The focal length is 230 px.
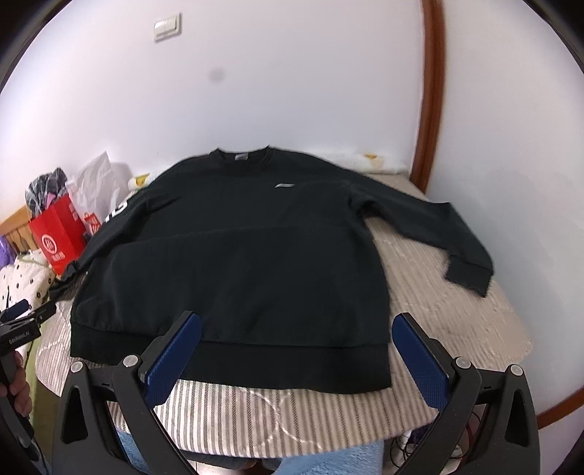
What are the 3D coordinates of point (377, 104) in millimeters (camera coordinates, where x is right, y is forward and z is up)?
(252, 563, 447)

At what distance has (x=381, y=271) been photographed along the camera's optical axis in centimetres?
28.1

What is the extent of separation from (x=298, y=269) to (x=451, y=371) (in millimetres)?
266

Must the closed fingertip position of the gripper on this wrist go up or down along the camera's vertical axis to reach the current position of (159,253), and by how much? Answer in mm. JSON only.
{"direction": "up", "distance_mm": 30}

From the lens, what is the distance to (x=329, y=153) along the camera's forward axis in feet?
2.106

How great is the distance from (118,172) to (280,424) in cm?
83.5

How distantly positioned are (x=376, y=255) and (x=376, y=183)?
32.1cm

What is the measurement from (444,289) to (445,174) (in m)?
0.470

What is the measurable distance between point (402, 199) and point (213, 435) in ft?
1.860

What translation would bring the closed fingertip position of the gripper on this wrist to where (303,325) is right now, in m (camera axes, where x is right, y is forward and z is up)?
(0.007, 0.126, -0.053)

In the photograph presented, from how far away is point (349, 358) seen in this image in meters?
0.223

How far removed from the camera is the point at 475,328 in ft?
0.815

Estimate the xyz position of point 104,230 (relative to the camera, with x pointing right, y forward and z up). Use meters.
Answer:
(-0.478, 0.407, 0.047)

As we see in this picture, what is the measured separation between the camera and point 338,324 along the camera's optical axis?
9.90 inches

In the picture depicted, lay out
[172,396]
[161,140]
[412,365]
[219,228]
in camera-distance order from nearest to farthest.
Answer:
[412,365] → [172,396] → [219,228] → [161,140]

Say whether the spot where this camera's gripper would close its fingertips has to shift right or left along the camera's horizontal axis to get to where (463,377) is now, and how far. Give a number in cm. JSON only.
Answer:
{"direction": "right", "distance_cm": 5.9}

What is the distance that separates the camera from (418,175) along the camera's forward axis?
27.10 inches

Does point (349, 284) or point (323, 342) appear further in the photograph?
point (349, 284)

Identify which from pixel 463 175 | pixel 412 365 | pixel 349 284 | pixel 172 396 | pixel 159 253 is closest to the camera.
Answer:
pixel 412 365

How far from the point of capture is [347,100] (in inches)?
21.80

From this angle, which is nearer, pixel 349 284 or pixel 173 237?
pixel 349 284

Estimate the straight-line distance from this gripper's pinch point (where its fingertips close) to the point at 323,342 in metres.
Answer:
0.133

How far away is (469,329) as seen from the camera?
249 mm

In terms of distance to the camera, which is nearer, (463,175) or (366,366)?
(366,366)

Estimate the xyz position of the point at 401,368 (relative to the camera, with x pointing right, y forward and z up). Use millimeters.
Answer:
(125, 222, -143)

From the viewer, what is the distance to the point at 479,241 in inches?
13.80

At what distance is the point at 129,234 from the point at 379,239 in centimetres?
51.6
